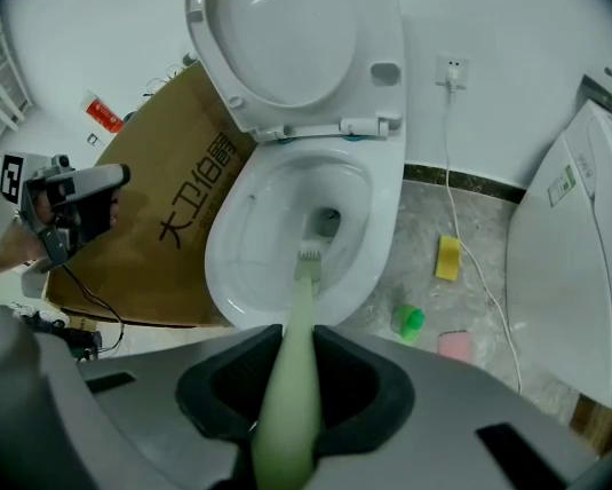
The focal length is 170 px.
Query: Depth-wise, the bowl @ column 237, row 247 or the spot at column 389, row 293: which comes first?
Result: The bowl @ column 237, row 247
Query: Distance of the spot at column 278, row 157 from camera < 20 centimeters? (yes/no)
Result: No
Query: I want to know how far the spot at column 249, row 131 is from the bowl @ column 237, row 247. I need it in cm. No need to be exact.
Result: 28 centimeters
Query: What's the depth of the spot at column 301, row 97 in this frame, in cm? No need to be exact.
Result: 26 centimeters
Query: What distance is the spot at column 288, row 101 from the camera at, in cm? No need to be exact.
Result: 27 centimeters
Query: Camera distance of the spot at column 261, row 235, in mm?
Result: 428 millimeters
